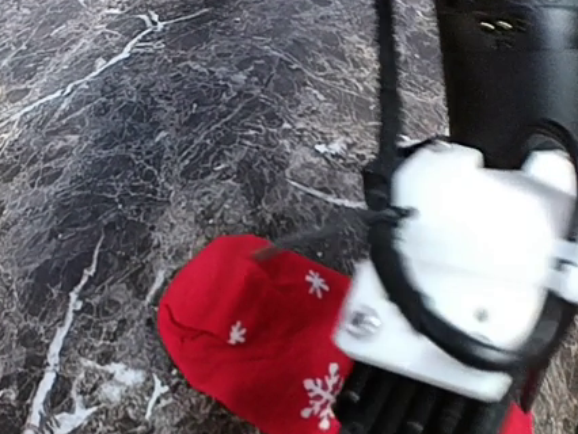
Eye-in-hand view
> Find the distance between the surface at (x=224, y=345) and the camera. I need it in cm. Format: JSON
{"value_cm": 17.7}
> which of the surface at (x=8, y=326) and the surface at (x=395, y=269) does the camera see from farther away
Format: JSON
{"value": "surface at (x=8, y=326)"}
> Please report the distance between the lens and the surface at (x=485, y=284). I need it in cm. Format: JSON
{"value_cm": 8.5}
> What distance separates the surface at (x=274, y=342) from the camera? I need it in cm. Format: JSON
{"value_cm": 17.8}
